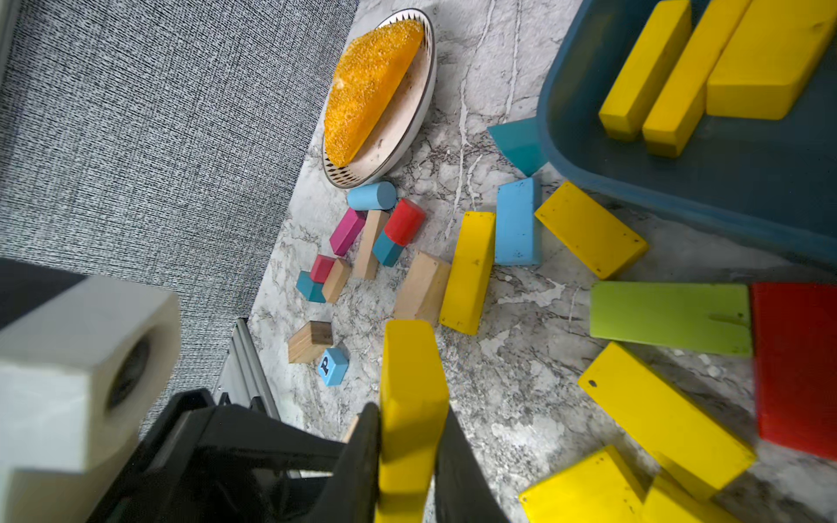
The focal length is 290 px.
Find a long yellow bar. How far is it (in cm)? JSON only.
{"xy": [690, 443], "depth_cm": 13.1}
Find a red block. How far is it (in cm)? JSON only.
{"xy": [405, 222], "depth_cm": 28.8}
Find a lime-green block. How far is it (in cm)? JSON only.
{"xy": [695, 317], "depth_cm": 13.7}
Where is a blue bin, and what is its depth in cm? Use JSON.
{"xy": [751, 180], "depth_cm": 14.2}
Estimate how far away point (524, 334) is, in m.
0.207
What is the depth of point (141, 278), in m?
0.520
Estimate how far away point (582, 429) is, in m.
0.172
